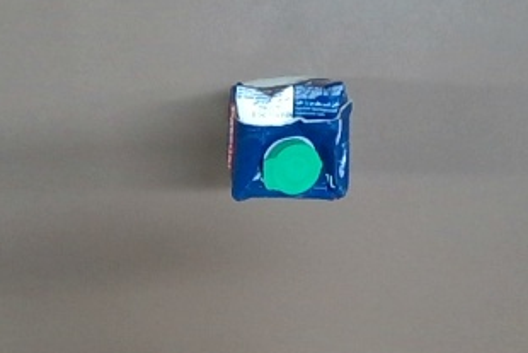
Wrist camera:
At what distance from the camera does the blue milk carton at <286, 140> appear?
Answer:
38 cm, roughly.
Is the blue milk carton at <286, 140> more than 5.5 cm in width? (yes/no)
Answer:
yes
